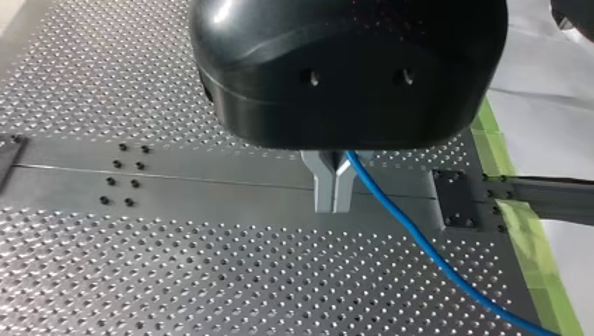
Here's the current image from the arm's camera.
Prompt: I want to know how far the surface at x=192, y=231 is from the camera. A rough figure will do. Reply in plain English.
Response: 21 inches, roughly.

Prompt: Can you tell how far the surface at x=359, y=293 is from the camera? A rough figure will do. Reply in plain English.
Response: Estimated at 20 inches.

Prompt: How far does the camera sit from the surface at x=128, y=275? A rough figure will do. Reply in plain English.
Response: I'd estimate 19 inches.

Prompt: Please identify which of the surface at x=364, y=203 and the surface at x=152, y=79 is nearest the camera. Reply in plain English.
Response: The surface at x=364, y=203 sits closer.

Prompt: how far between the surface at x=364, y=203 and the surface at x=152, y=79
A rough figure will do. Reply in plain English.
Response: About 16 inches apart.

Prompt: Camera distance of the surface at x=453, y=182? A rough figure will do. Reply in plain English.
Response: 25 inches, roughly.

Prompt: Taking depth into account, what's the distance between the surface at x=453, y=182 and the surface at x=359, y=293? A rough figure will do. Reply in plain English.
Response: 9 inches or so.

Prompt: Is the separation between the surface at x=512, y=31 and the camera under 20 inches? Yes or no?
Response: No

